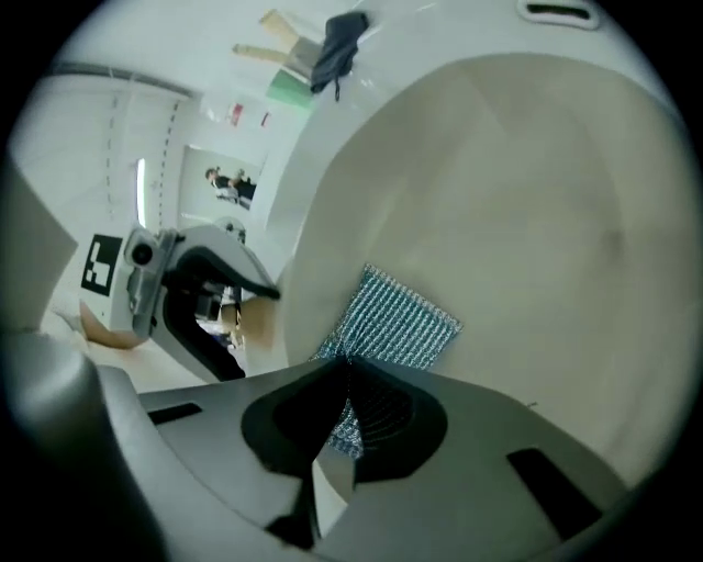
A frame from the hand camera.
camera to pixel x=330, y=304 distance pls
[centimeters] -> 13 cm
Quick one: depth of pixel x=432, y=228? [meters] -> 0.13 m
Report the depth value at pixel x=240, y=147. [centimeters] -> 221 cm
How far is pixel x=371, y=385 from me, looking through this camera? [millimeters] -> 82 mm
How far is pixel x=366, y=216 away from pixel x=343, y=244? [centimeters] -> 3 cm
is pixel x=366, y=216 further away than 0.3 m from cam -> nope
